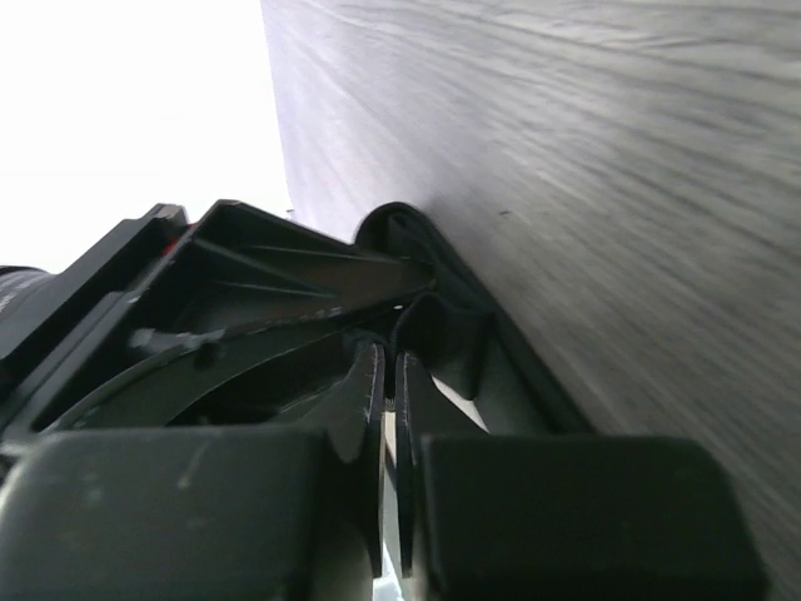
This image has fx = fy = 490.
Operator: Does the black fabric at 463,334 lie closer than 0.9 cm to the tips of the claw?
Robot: no
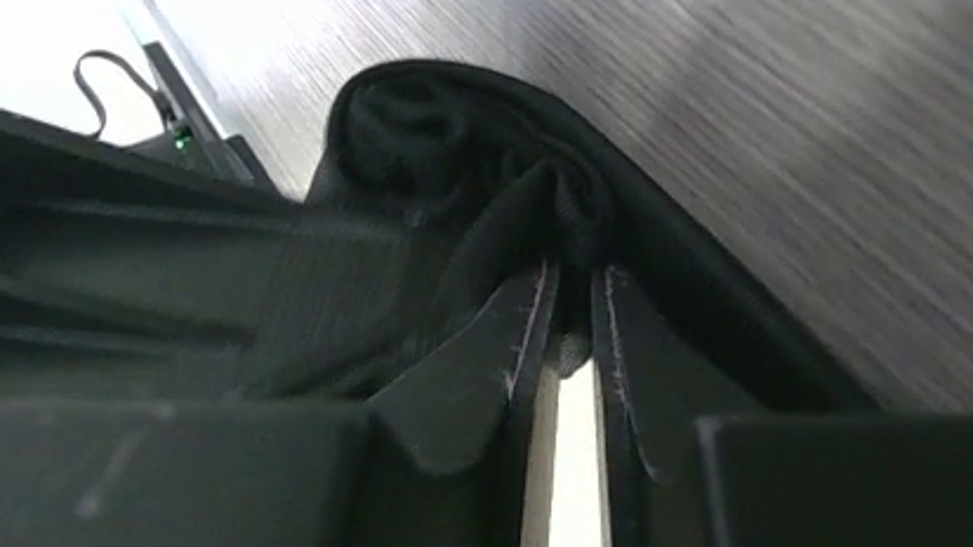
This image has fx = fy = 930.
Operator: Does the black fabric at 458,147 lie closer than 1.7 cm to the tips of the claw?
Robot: no
